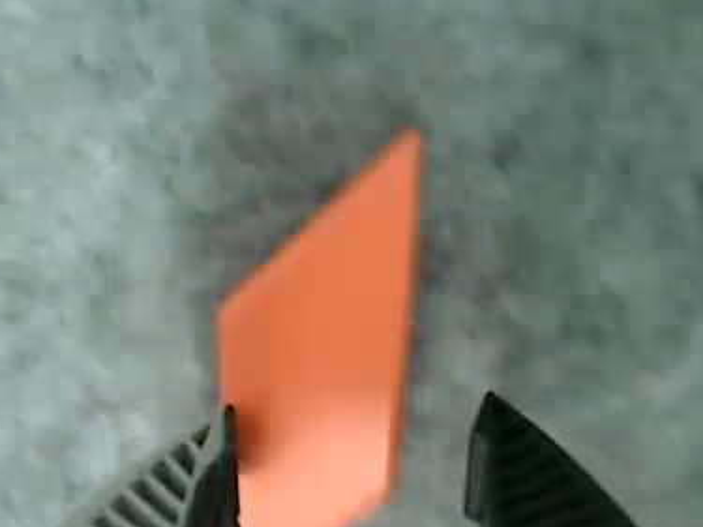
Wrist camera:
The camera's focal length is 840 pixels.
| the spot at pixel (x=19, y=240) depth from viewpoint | 4.3 in |
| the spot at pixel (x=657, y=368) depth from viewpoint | 4.8 in |
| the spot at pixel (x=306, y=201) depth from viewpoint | 4.4 in |
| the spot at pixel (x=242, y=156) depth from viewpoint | 4.3 in |
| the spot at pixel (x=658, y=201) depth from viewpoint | 4.5 in |
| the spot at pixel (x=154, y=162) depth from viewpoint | 4.2 in |
